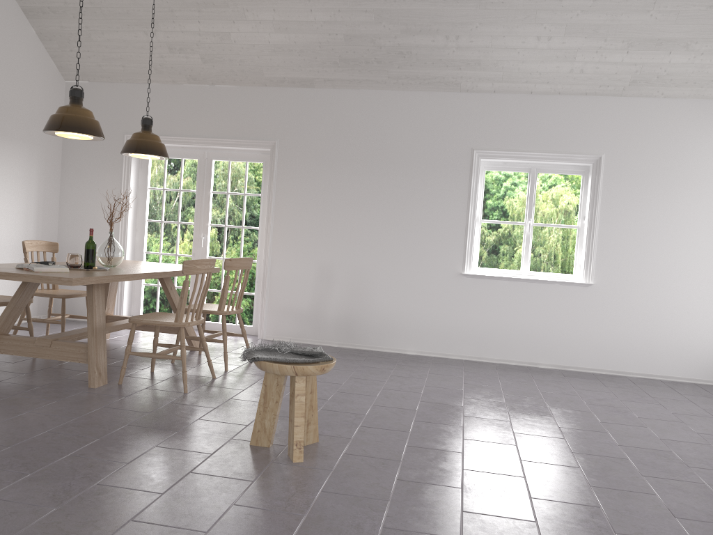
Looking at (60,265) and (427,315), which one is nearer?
(60,265)

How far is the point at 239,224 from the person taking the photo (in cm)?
675

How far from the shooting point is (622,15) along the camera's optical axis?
515 centimetres

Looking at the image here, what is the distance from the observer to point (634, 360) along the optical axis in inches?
232

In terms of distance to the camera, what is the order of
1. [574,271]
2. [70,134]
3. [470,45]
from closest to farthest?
[70,134] → [470,45] → [574,271]

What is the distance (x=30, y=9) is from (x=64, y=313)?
3107 mm

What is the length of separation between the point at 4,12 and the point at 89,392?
4089 mm

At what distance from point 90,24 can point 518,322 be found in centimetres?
515

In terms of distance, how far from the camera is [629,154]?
19.2 ft

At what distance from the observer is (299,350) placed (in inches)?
128

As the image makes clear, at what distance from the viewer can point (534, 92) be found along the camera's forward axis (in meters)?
5.95

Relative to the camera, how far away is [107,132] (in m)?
6.76

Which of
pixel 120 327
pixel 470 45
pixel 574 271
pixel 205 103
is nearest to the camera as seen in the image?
pixel 120 327

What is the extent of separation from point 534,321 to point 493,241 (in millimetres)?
901

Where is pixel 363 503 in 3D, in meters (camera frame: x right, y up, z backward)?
(0.03, -0.99, -2.59)

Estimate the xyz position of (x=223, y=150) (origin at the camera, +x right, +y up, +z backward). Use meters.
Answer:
(-1.45, 1.28, -6.76)

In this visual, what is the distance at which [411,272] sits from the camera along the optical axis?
6.23 m

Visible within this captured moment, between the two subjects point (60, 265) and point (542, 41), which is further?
point (542, 41)

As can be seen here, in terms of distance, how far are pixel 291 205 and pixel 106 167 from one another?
2149mm

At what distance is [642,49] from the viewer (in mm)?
5385

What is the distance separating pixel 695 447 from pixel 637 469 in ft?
2.40

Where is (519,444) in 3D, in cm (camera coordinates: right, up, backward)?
(94, -102, -355)

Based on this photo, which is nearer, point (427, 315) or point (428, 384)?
point (428, 384)
